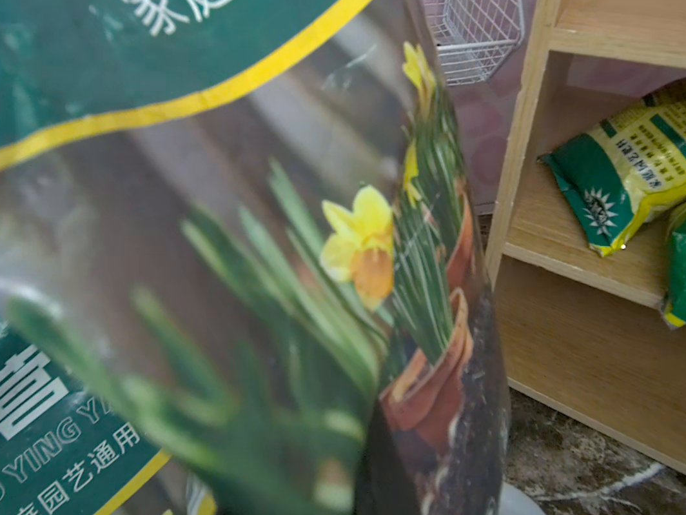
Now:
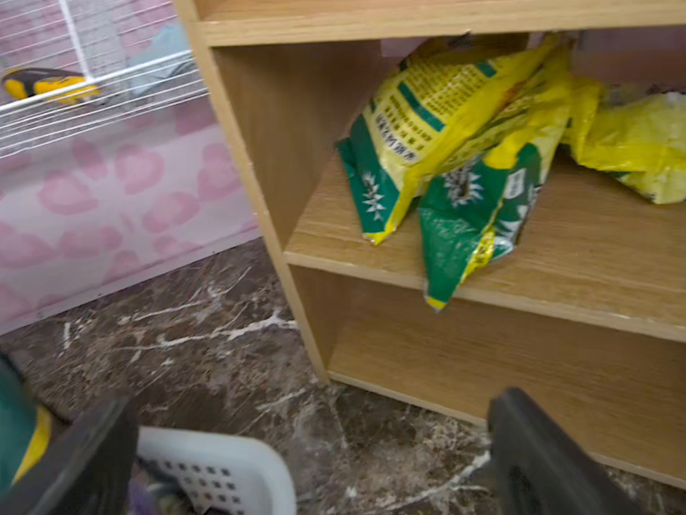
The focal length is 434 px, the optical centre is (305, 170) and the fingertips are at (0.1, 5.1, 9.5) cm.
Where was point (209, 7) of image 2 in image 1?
[559, 16]
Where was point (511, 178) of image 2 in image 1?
out of view
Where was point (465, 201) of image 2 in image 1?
out of view
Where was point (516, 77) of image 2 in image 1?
out of view
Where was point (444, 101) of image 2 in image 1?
out of view
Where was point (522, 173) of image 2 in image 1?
out of view
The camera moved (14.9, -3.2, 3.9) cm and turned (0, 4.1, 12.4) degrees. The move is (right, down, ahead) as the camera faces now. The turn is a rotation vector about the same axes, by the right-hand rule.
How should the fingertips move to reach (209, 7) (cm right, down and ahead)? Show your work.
In image 1: (559, 16)
Lens distortion: small
With the camera's turn undone = (559, 16) rotated by (0, -4.1, -12.4) degrees = (482, -25)
Parallax in x = 482 − 209 = 273 px
Pixels from centre = 482 − 305 = 177 px
Depth = (focal length × move right − pixels from centre × move ahead) / parallax = (434 × 14.9 − 177 × 3.9) / 273 = (6466.6 − 690.3) / 273 = 5776.3 / 273 = 21.2 cm
Right of the camera ≈ -4.7 cm
Down from the camera ≈ -7.4 cm
Offset = (right, down, depth) − fingertips = (-4.7, -7.4, 21.2) − (0.1, 5.1, 9.5) = (-4.8, -12.5, 11.7) cm
If I closed now, would that point be between the fingertips? no
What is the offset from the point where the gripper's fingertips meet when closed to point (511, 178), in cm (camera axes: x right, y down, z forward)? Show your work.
In image 1: out of view, so can't triangulate
Depth by eye ≈ 19.2 cm
Right of the camera = (x − centre x) × depth / focal length = (511 − 305) × 19.2 / 434 = 9.1 cm
Down from the camera = (y − centre y) × depth / focal length = (178 − 170) × 19.2 / 434 = 0.4 cm
Offset = (right, down, depth) − fingertips = (9.1, 0.4, 19.2) − (0.1, 5.1, 9.5) = (9.0, -4.7, 9.7) cm
If I closed now, would that point be between the fingertips? no
